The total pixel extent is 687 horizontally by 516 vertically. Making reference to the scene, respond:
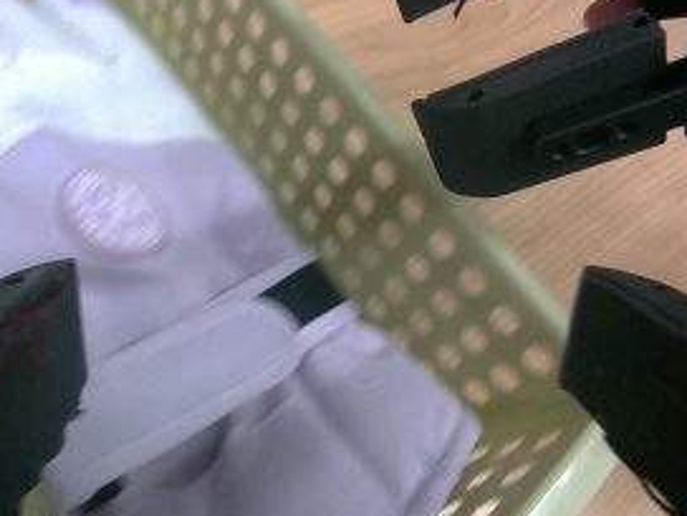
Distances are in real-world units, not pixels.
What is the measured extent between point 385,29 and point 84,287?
27.7cm

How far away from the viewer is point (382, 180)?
0.19 meters

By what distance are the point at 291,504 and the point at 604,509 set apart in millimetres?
166

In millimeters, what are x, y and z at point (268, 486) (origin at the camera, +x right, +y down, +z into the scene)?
(-18, 53, 126)

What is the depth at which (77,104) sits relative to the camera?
0.15 meters

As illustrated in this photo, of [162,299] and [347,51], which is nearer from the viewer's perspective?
[162,299]

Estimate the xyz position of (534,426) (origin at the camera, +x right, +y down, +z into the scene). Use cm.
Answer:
(5.4, 4.9, 16.5)

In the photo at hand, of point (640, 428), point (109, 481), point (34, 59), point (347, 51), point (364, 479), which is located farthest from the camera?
point (347, 51)

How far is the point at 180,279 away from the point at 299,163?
85 mm

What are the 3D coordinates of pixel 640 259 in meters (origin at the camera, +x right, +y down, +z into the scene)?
(0.161, 0.001, 0.322)

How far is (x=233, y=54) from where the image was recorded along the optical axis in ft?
0.71

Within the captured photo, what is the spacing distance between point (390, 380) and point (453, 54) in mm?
263

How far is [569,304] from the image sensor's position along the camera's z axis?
28.4 cm

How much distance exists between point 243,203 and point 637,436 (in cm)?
12.0

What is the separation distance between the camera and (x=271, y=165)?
221 mm

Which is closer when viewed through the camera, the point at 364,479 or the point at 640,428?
the point at 640,428

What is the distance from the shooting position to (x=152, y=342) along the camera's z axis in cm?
12.9

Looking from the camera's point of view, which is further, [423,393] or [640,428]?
[423,393]

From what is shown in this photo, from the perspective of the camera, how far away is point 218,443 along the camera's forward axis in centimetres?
12.8

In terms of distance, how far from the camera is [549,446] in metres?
0.15

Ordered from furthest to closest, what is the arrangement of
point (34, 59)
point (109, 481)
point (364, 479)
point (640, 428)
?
point (34, 59)
point (364, 479)
point (109, 481)
point (640, 428)

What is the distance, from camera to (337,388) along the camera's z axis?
0.480ft

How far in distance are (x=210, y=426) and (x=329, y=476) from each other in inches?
1.21
